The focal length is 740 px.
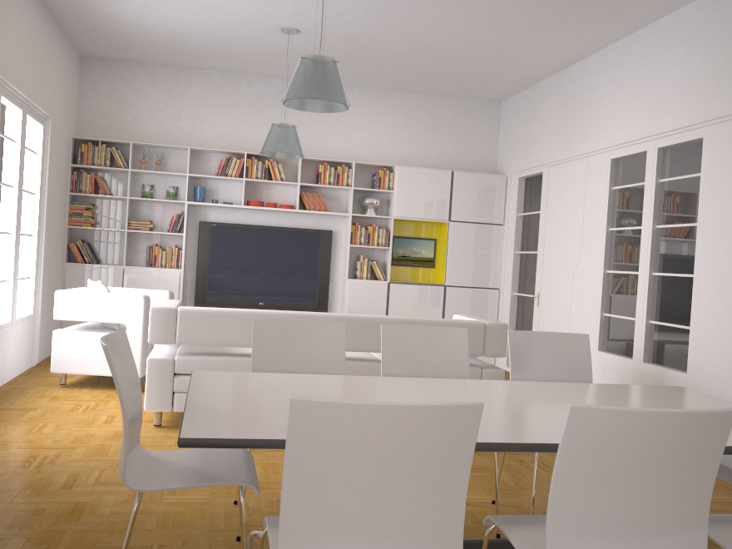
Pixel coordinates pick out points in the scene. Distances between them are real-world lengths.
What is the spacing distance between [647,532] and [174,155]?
7998 millimetres

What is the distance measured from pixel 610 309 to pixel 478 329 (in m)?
2.09

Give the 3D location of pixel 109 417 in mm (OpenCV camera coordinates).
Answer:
(-1871, 1040, 5358)

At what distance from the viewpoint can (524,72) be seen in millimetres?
8392

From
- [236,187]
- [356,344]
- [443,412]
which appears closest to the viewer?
[443,412]

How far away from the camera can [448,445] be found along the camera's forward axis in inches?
71.1

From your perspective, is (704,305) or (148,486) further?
(704,305)

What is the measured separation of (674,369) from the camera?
236 inches

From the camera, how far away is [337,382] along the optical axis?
3.18 metres

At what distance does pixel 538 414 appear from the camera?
2.74 metres

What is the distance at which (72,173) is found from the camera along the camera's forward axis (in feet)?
28.4

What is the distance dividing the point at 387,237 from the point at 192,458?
264 inches

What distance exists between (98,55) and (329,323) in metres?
6.46

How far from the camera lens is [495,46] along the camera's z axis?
7.45 meters

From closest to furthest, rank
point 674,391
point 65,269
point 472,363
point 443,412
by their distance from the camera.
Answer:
point 443,412 → point 674,391 → point 472,363 → point 65,269

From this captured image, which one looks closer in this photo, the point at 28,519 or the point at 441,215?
the point at 28,519

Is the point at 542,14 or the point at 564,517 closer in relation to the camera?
the point at 564,517

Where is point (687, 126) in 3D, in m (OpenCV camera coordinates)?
(2.55, -1.18, 5.88)

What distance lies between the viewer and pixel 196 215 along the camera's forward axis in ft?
29.8

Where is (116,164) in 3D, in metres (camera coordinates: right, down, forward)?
(-3.01, -1.33, 8.89)

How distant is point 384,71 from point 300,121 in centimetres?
133

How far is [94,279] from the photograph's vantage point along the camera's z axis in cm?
859

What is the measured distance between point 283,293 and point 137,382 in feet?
21.0
